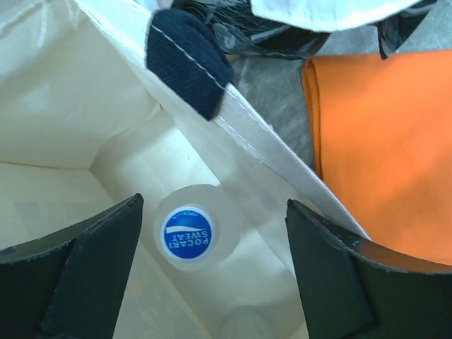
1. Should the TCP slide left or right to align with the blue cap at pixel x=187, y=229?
Should be left.
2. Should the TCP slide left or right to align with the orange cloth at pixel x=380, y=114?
Should be right.
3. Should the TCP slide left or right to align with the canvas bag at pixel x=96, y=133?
Should be left.
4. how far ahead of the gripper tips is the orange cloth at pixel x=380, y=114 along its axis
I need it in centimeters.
The orange cloth at pixel x=380, y=114 is 18.0 cm ahead.
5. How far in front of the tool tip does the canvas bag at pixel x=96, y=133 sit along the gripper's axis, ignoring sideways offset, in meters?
Something like 0.123 m.
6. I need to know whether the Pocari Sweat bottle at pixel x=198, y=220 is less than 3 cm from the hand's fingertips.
Yep.
